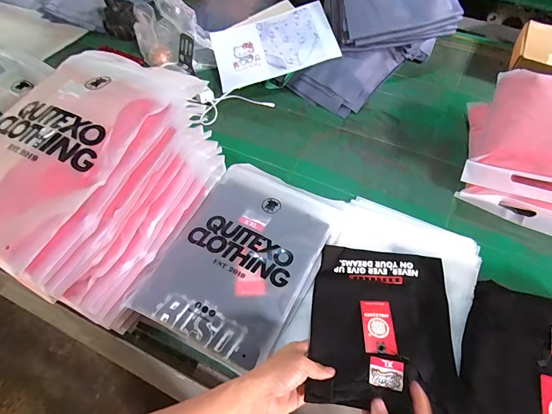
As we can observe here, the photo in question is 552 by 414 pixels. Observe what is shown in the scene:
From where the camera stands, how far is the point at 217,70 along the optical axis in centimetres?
96.3

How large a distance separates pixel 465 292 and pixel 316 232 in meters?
0.284

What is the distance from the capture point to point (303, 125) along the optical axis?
845mm

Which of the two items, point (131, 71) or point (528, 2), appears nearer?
point (131, 71)

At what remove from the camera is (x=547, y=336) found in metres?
0.431

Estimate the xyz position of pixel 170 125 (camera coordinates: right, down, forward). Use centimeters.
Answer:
(-15.6, -12.2, 50.8)

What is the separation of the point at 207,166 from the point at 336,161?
1.008ft

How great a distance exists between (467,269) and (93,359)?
5.065 ft

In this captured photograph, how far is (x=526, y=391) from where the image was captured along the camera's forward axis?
410 mm

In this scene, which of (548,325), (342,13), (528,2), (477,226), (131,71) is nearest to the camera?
(548,325)

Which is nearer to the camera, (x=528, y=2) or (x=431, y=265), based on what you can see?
(x=431, y=265)

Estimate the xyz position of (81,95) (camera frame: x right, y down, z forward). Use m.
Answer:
(-0.277, -0.160, 0.499)

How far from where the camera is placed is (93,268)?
19.93 inches

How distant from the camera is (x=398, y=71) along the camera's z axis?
967 millimetres

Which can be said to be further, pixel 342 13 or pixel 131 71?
pixel 342 13

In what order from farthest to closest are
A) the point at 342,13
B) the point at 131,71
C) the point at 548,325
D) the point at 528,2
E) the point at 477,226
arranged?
1. the point at 528,2
2. the point at 342,13
3. the point at 477,226
4. the point at 131,71
5. the point at 548,325

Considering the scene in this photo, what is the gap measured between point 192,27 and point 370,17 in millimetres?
483

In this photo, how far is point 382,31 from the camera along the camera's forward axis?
83.5 cm

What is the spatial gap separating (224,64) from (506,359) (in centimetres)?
93.7

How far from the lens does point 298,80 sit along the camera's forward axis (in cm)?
89.7

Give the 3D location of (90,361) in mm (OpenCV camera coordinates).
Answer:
(-784, 664, 1479)

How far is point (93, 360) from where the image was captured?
1482mm

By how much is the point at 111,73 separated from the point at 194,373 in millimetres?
497
